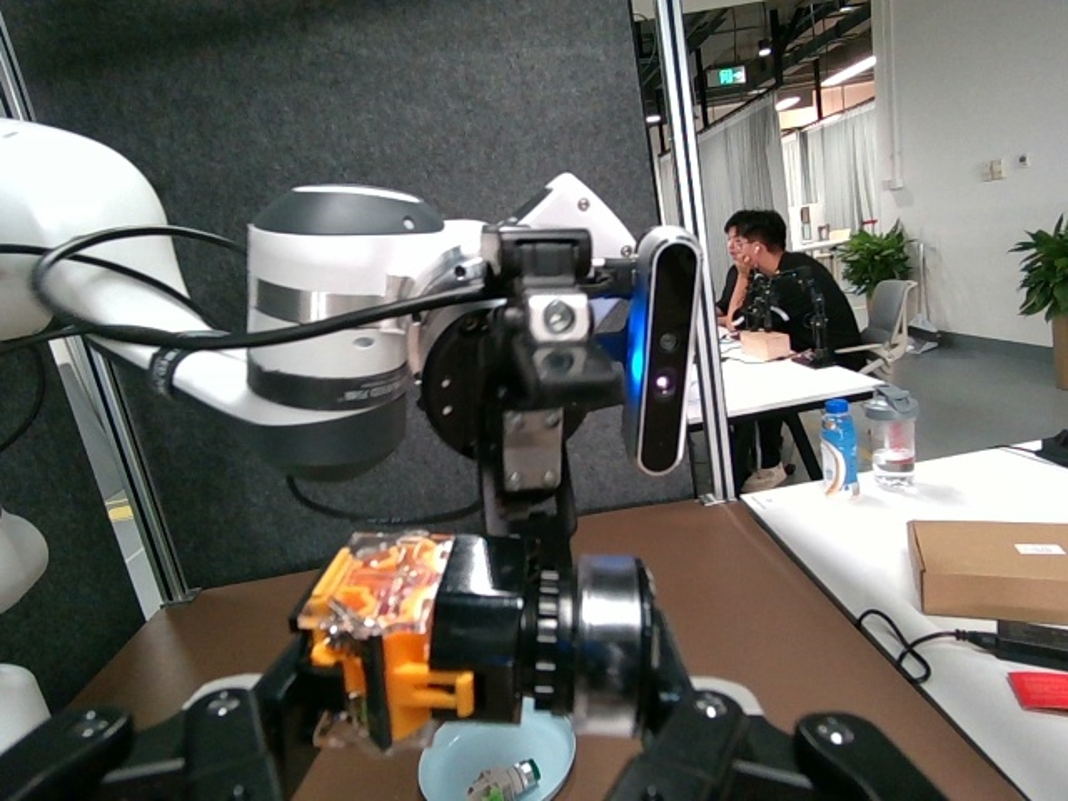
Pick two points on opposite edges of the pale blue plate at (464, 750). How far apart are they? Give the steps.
Physical size ≈ 17.9 cm
Edge pixels: (426, 750), (574, 750)
Size in the image = 574 - 426 = 148 px
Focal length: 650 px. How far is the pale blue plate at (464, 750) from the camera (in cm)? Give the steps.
Distance from the camera = focal length · physical size / size in the image = 650 · 17.9 / 148 = 78.6 cm
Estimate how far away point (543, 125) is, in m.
1.27
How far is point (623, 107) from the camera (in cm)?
127.2
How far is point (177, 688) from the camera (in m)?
1.01
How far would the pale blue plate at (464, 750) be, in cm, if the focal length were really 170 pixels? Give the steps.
Distance from the camera = focal length · physical size / size in the image = 170 · 17.9 / 148 = 20.6 cm
